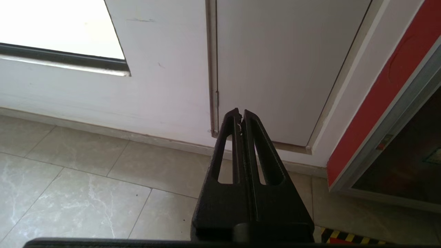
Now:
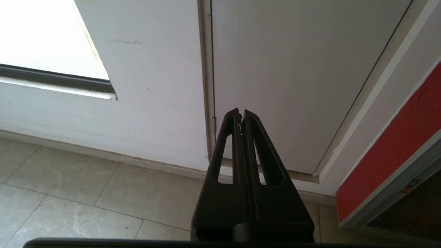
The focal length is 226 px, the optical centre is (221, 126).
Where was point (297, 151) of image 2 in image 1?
[291, 123]
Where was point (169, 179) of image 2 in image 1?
[175, 154]
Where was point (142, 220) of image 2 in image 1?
[151, 189]
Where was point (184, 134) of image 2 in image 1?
[190, 108]
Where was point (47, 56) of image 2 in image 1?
[68, 38]
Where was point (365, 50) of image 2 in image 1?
[345, 25]
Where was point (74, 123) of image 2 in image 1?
[90, 102]
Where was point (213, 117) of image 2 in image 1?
[216, 91]
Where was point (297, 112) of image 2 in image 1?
[290, 84]
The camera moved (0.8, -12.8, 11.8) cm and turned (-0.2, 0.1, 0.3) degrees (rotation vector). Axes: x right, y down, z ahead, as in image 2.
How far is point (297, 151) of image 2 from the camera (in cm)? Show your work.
In image 1: (291, 123)
Lens distortion: small
With the camera's turn undone = (291, 123) rotated by (0.2, -0.1, -0.3) degrees = (291, 122)
Parallax in y = 122 - 151 = -29 px
Pixels from centre = 122 - 126 = -4 px
Depth = (focal length * move down - pixels from centre * move ahead) / parallax = (226 * (-12.8) - (-4) * 11.8) / (-29) = (-2892.8 - (-47.2)) / (-29) = -2845.6 / (-29) = 98.1 cm
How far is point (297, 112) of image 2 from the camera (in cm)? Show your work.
In image 1: (290, 84)
Lens distortion: small
With the camera's turn undone = (290, 84) rotated by (0.2, -0.1, -0.3) degrees = (289, 83)
Parallax in y = 83 - 112 = -29 px
Pixels from centre = 83 - 126 = -43 px
Depth = (focal length * move down - pixels from centre * move ahead) / parallax = (226 * (-12.8) - (-43) * 11.8) / (-29) = (-2892.8 - (-507.4)) / (-29) = -2385.4 / (-29) = 82.3 cm
